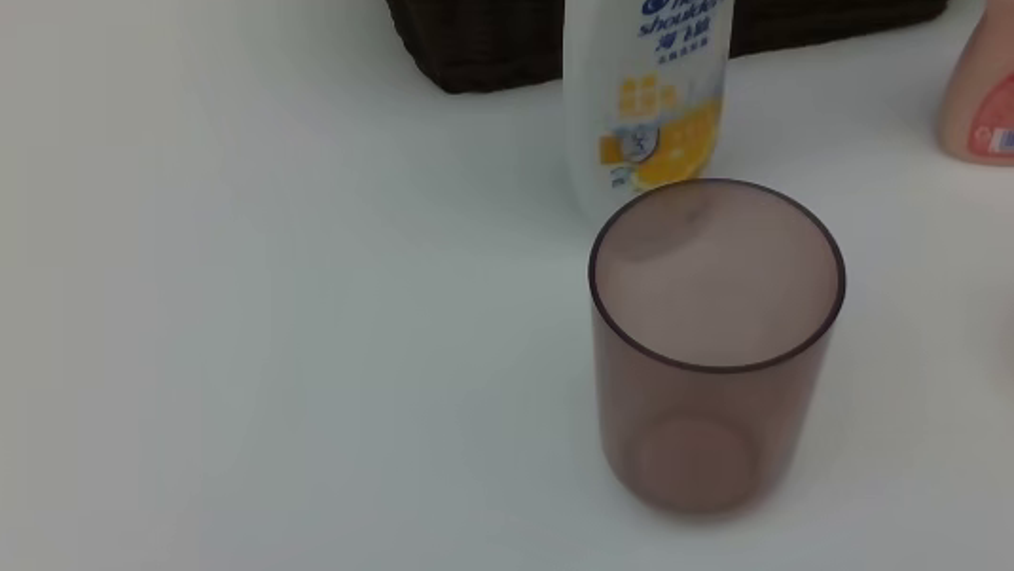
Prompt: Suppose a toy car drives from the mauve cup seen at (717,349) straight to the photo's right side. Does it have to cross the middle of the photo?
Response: no

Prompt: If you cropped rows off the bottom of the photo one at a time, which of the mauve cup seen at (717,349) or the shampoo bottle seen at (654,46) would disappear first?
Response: the mauve cup

